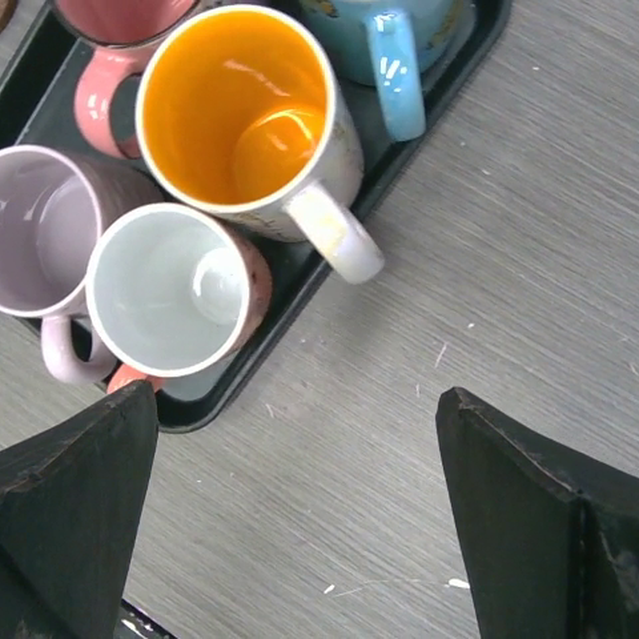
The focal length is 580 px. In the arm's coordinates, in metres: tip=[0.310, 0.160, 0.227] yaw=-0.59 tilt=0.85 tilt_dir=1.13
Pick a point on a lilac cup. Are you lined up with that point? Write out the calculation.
Lilac cup: at (41, 199)
Where the gripper would land if it went straight down: (358, 343)
Offset right in the image ≈ -0.203 m
Offset up in the image ≈ 0.093 m
Image right, in the arm's axes = (cos(yaw), sin(yaw)) = (cos(-0.59), sin(-0.59)) = (0.831, -0.556)
Image up, in the arm's axes = (-sin(yaw), cos(yaw)) = (0.556, 0.831)
Move = offset right * image right + offset up * image up = -0.203 * (0.831, -0.556) + 0.093 * (0.556, 0.831) = (-0.117, 0.190) m
New position = tip + move = (0.310, 0.160) + (-0.117, 0.190) = (0.193, 0.350) m
Distance to move = sqrt((-0.117)^2 + 0.190^2) = 0.223 m
Lined up (within 0.02 m)? 0.223 >= 0.02, so no
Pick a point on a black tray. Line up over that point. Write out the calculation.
Black tray: at (25, 113)
Where the gripper would land if it went straight down: (358, 343)
Offset right in the image ≈ -0.223 m
Offset up in the image ≈ 0.153 m
Image right, in the arm's axes = (cos(yaw), sin(yaw)) = (cos(-0.59), sin(-0.59)) = (0.831, -0.556)
Image up, in the arm's axes = (-sin(yaw), cos(yaw)) = (0.556, 0.831)
Move = offset right * image right + offset up * image up = -0.223 * (0.831, -0.556) + 0.153 * (0.556, 0.831) = (-0.100, 0.251) m
New position = tip + move = (0.310, 0.160) + (-0.100, 0.251) = (0.210, 0.411) m
Distance to move = sqrt((-0.100)^2 + 0.251^2) = 0.270 m
Lined up to begin with (within 0.02 m)? 0.270 >= 0.02, so no
